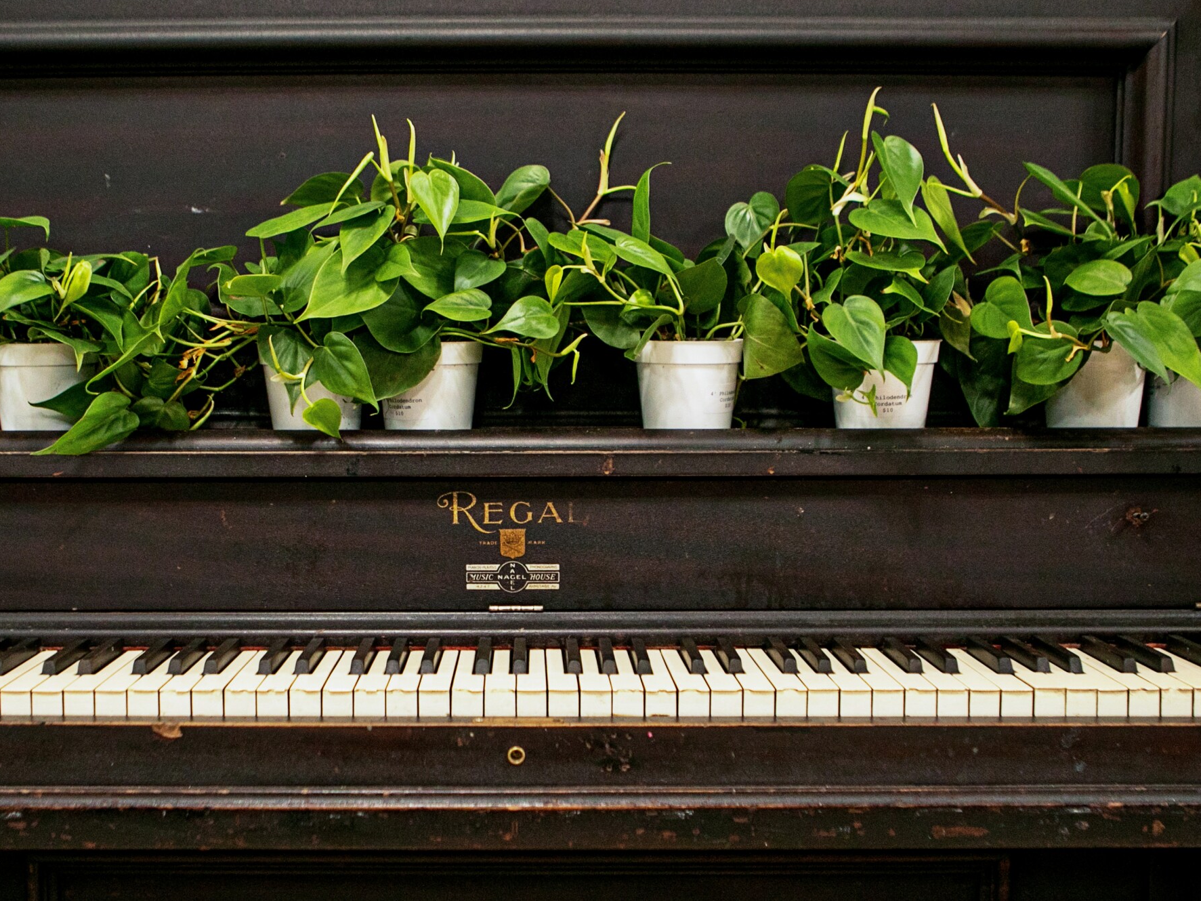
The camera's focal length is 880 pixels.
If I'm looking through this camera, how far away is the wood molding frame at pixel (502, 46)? 34.2 inches
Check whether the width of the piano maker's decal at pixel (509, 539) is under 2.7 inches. no
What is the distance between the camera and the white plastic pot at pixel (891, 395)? 29.6 inches
